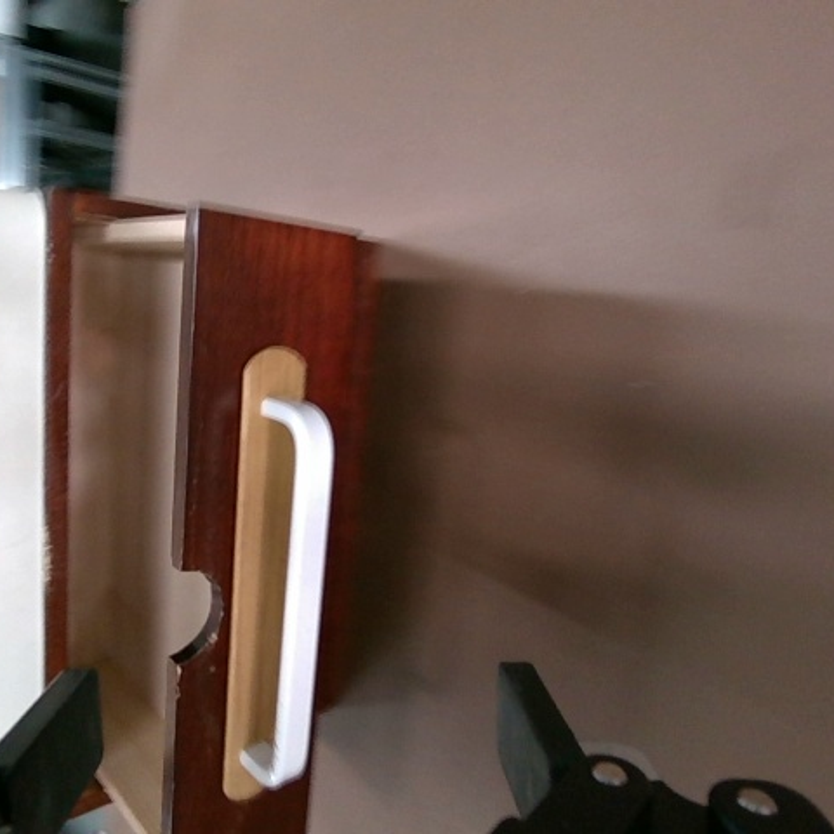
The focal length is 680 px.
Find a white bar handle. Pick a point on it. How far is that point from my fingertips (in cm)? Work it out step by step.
Where the fingertips would meet: pixel (293, 642), depth ≈ 16.3 cm
White bar handle: pixel (301, 575), depth ≈ 25.8 cm
Ahead = object depth - fingertip depth = 25.8 - 16.3 = 9.5 cm
Right of the fingertips ≈ -0.4 cm
Down from the fingertips ≈ 0.5 cm
Distance = √(ahead² + right² + down²) = √(9.5² + (-0.4)² + 0.5²) = 9.5 cm
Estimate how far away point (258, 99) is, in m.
0.509
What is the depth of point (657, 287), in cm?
28.5
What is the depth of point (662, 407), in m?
0.288
